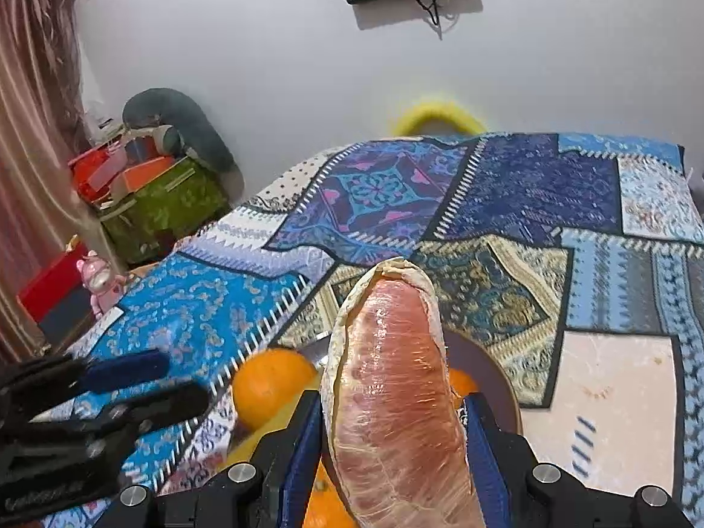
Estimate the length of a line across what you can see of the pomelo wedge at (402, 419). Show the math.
Physical size ≈ 3.8 cm
Edges: (327, 436), (454, 408)
Apparent size = √((454 − 327)² + (436 − 408)²) = 130 px
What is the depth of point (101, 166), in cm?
112.7
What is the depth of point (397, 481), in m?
0.098
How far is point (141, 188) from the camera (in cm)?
115.1
